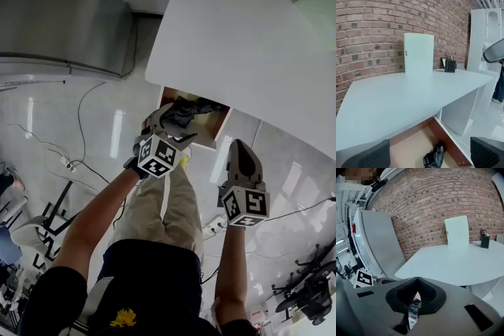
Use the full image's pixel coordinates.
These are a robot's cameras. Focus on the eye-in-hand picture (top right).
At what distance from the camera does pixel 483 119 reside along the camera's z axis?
1052 mm

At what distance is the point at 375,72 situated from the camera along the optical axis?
645 millimetres

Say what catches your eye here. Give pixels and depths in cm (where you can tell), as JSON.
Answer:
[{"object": "pale green upright panel", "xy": [419, 53], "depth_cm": 69.0}, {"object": "white table", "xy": [396, 105], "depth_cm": 22.0}, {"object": "small dark pen holder", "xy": [449, 64], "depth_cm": 74.1}, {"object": "red brick wall", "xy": [363, 19]}]

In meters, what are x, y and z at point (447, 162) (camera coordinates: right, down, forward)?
(0.123, 0.367, 0.258)

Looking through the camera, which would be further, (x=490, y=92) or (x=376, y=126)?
(x=490, y=92)

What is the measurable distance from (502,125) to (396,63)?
186.6 cm

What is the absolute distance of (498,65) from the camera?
147.8cm

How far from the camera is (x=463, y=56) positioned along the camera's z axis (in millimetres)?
1435

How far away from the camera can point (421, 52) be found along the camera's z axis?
0.69 m

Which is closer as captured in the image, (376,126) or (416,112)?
(376,126)

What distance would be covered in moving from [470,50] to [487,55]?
64.19 inches

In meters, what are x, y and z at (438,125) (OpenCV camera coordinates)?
(0.081, 0.191, 0.332)

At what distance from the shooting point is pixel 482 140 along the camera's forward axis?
2.02 inches

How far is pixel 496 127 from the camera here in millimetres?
838

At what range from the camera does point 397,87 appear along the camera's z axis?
376mm

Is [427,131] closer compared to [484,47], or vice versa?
[427,131]

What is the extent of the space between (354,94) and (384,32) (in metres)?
0.54

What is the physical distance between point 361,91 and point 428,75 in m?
0.44
